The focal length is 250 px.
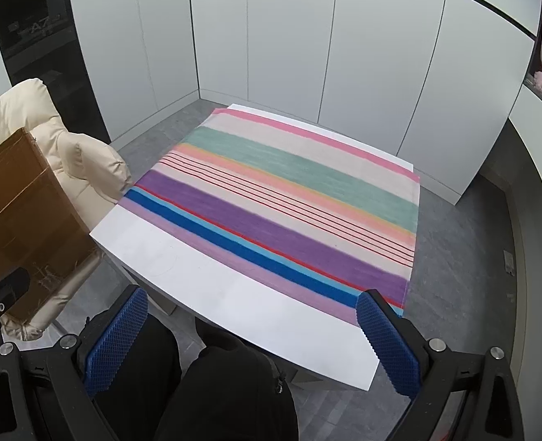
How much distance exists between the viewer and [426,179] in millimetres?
1188

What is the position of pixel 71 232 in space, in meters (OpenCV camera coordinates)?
(-0.364, 0.025, 0.362)

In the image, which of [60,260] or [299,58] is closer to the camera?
[60,260]

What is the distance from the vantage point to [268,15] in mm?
987

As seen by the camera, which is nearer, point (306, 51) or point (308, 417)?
point (308, 417)

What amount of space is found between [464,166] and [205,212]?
49.59 inches

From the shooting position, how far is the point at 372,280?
0.391m

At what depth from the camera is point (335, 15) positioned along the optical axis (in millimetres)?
842

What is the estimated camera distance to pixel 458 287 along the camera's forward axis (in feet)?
2.877

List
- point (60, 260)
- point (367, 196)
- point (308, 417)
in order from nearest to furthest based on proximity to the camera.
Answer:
1. point (60, 260)
2. point (367, 196)
3. point (308, 417)

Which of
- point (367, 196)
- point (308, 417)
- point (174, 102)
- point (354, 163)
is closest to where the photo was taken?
point (367, 196)

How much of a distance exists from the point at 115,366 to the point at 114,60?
4.713 feet

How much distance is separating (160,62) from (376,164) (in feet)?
4.476

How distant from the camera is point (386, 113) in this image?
1080mm

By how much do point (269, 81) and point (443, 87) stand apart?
0.936 m

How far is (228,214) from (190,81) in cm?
147.9

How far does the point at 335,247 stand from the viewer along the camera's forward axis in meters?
0.426

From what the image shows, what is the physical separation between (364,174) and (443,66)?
31.29 inches

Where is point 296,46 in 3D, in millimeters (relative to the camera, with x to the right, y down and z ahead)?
(146, -874, 1063)

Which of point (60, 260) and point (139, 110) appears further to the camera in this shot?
point (139, 110)

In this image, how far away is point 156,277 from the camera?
1.211 feet

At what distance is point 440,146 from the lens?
101.5 centimetres

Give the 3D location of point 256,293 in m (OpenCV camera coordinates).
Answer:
(-0.020, 0.108, 0.369)
